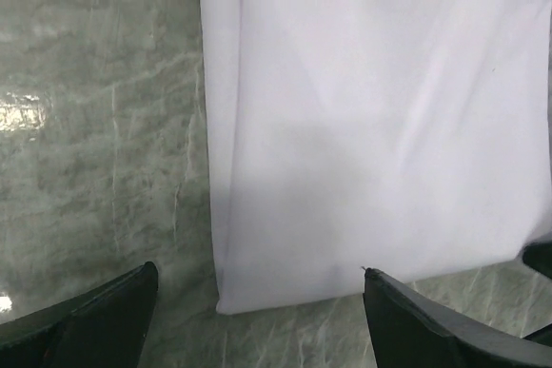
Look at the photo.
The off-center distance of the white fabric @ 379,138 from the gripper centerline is 60 mm right.
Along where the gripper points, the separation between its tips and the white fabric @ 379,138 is 77 mm.
